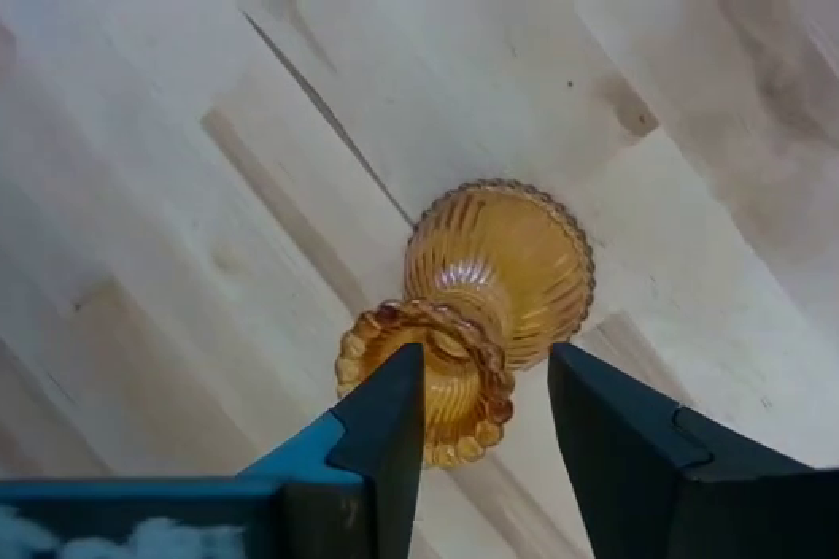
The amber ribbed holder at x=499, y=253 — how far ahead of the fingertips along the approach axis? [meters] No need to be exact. 0.05
